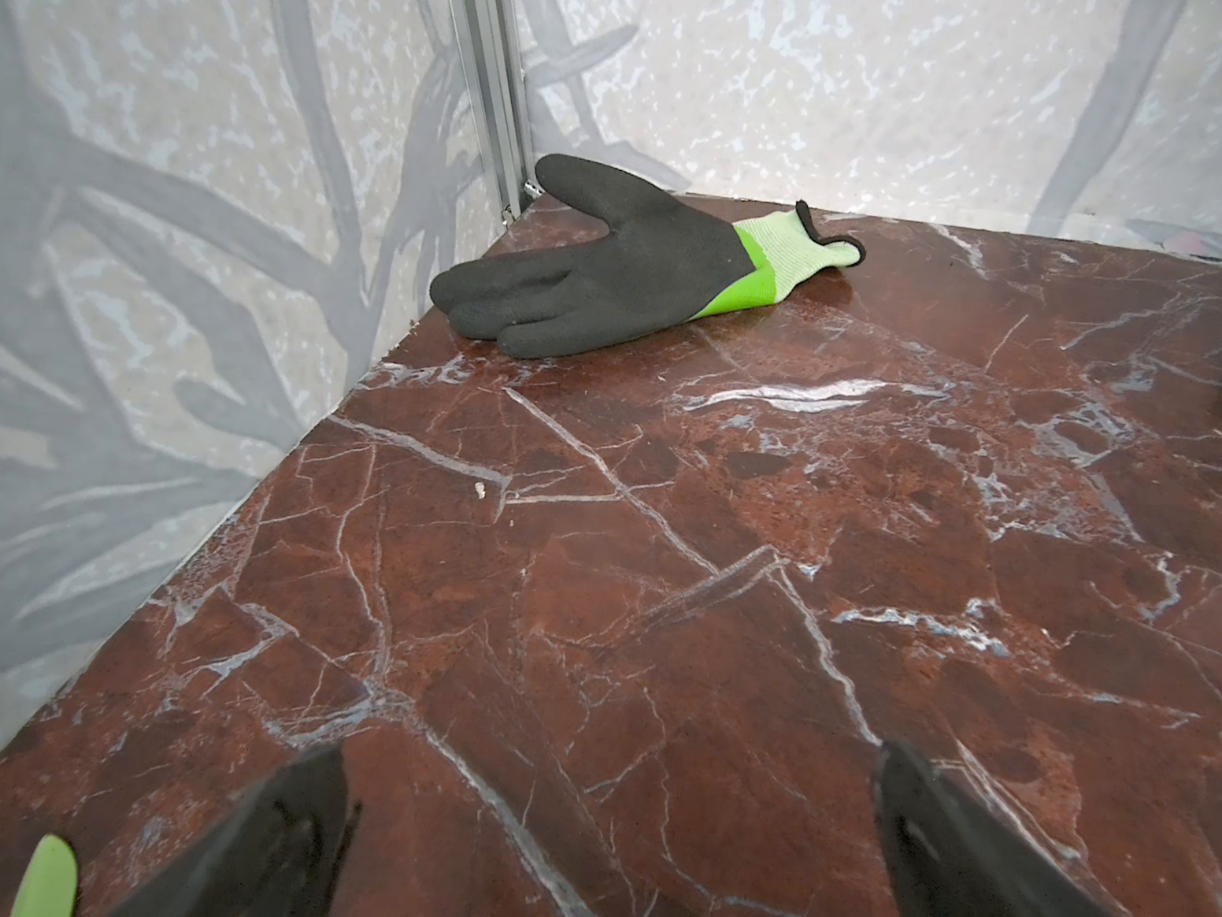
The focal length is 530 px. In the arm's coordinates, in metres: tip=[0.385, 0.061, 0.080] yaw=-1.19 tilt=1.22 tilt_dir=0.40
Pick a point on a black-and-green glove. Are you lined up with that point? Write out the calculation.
Black-and-green glove: at (614, 261)
Where the gripper would land if lowered straight down: (619, 850)
Gap right in the picture ≈ 0.004 m
Gap up in the picture ≈ 0.262 m
Picture right, in the arm's axes = (cos(yaw), sin(yaw)) = (cos(-1.19), sin(-1.19)) = (0.372, -0.928)
Picture up, in the arm's axes = (-sin(yaw), cos(yaw)) = (0.928, 0.372)
Move = gap right · picture right + gap up · picture up = 0.004 · (0.372, -0.928) + 0.262 · (0.928, 0.372) = (0.245, 0.094) m
New position = tip + move = (0.385, 0.061) + (0.245, 0.094) = (0.630, 0.155) m
Distance to move = √(0.245² + 0.094²) = 0.262 m
Lined up (within 0.02 m)? 0.262 ≥ 0.02, so no
